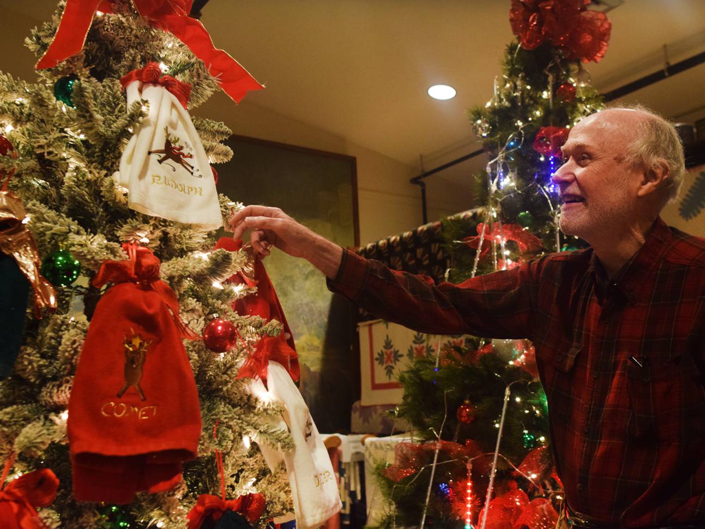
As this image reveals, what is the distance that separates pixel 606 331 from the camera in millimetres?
1267

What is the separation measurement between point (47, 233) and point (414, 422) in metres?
1.69

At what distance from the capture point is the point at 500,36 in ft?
12.2

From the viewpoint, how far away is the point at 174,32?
4.78 feet

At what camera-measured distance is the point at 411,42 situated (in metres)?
3.84

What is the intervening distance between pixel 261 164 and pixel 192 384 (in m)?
3.76

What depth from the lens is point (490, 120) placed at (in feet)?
8.44

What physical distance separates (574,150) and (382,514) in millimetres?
1697

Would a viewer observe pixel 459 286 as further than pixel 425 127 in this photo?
No

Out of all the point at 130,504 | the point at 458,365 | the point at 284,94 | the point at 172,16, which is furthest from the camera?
the point at 284,94

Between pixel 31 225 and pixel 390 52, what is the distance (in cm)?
322

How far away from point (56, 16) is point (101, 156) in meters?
0.38

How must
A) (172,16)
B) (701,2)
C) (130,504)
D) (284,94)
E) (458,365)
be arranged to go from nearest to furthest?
(130,504) < (172,16) < (458,365) < (701,2) < (284,94)

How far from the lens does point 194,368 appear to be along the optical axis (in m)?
1.26

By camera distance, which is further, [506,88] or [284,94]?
[284,94]

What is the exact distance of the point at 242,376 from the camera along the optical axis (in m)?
1.33

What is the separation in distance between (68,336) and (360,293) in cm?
61

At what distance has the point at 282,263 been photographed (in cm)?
467

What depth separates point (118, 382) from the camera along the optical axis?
0.97 m

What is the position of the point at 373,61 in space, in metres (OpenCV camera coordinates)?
(0.14, -1.38, 4.08)

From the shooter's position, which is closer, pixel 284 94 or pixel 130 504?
pixel 130 504

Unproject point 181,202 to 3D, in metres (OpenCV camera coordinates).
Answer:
(-0.36, -0.13, 1.29)

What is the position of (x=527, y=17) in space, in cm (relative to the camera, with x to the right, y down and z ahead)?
(72, -102, 246)
